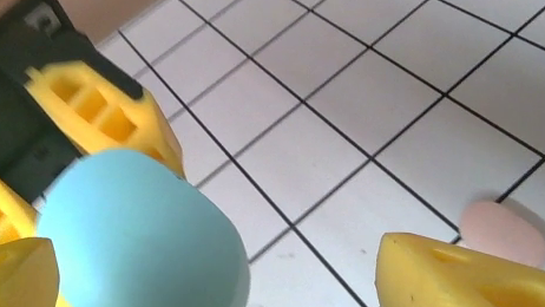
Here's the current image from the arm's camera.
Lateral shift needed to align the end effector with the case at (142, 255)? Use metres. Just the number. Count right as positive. -0.017
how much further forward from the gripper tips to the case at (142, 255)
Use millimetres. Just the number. 10
